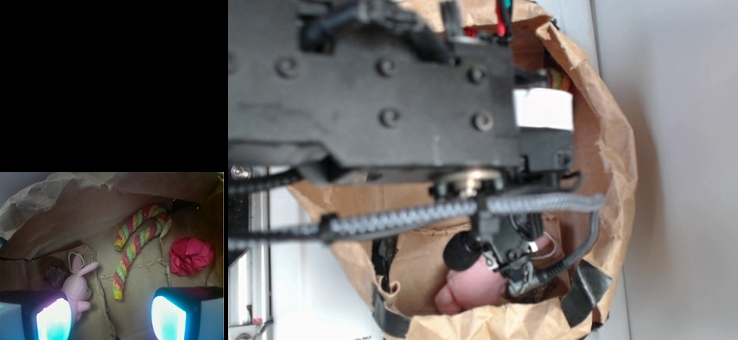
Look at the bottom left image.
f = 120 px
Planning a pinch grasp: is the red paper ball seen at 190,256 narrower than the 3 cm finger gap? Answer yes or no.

No.

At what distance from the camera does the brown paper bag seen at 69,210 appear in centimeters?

13.3 cm.

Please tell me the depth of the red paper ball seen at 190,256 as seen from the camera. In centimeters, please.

13.9 cm.

